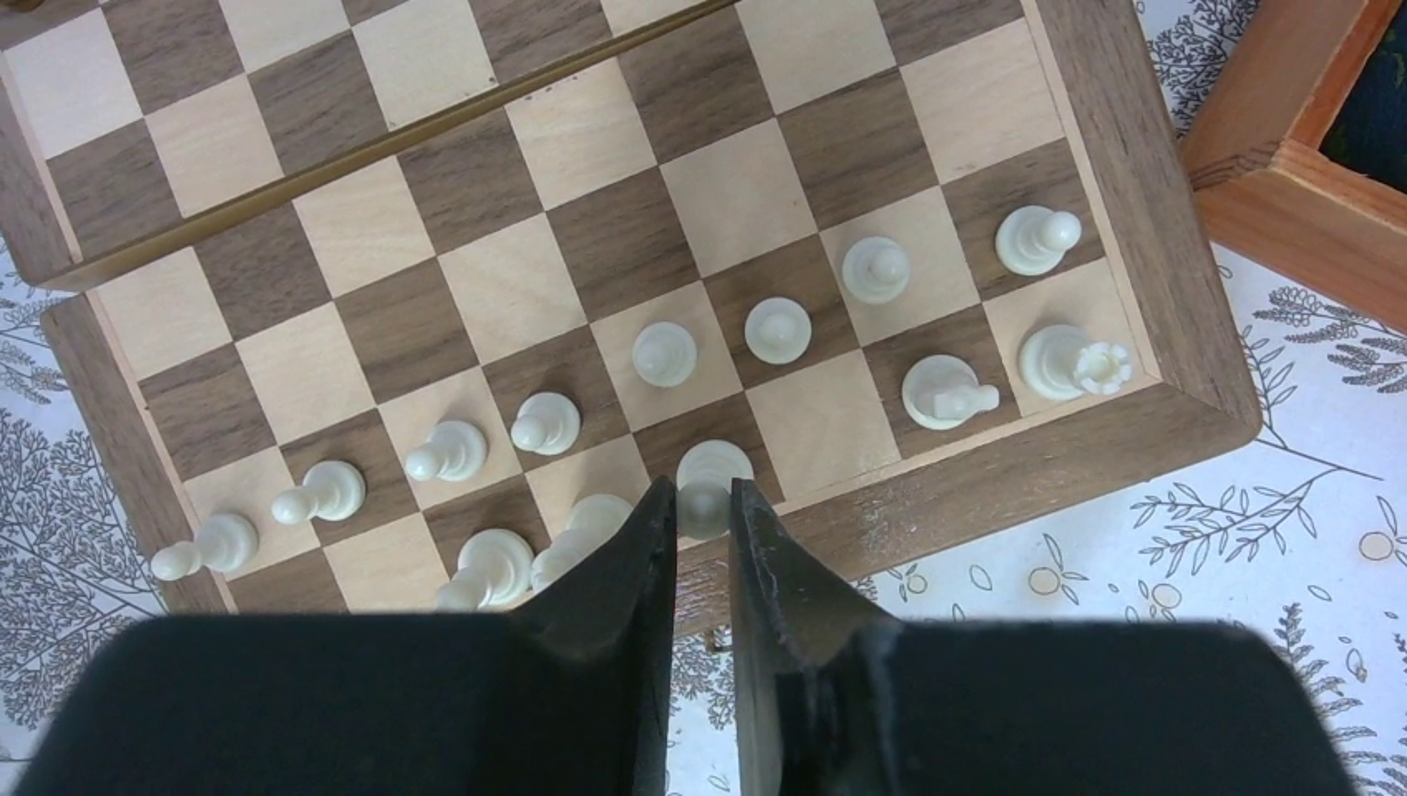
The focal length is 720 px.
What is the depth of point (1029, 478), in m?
0.176
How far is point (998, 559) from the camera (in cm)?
20.4
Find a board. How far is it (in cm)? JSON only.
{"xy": [666, 191], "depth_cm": 17.6}
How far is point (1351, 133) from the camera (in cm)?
14.7
